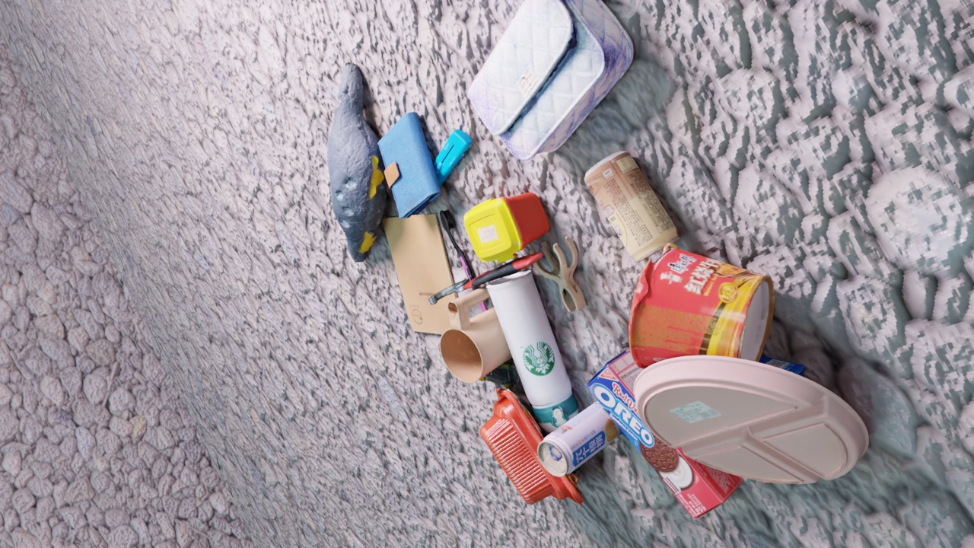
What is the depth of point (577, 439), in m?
0.875
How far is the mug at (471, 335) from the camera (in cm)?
100.8
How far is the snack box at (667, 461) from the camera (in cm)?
85.8
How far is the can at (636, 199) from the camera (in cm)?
77.8
